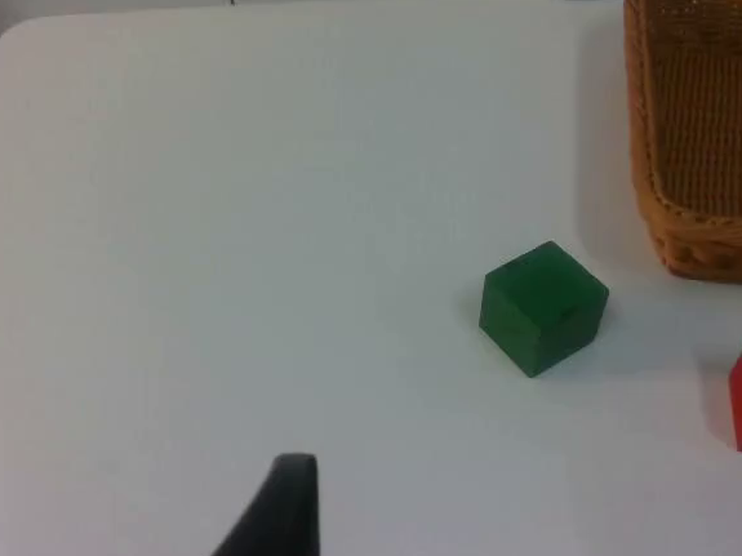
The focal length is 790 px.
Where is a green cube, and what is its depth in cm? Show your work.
Position in the image: (542, 307)
Endpoints: (501, 266), (582, 346)
Span in the image = √((582 − 501)² + (346 − 266)²) = 114 px
Real span ≈ 6.8 cm
Depth = focal length × real span / span in the image = 790 × 6.8 / 114 = 47.1 cm
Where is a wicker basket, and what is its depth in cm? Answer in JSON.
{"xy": [685, 13], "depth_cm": 62.9}
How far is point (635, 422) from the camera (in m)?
0.44
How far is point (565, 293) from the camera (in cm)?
44.1
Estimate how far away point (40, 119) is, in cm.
64.4
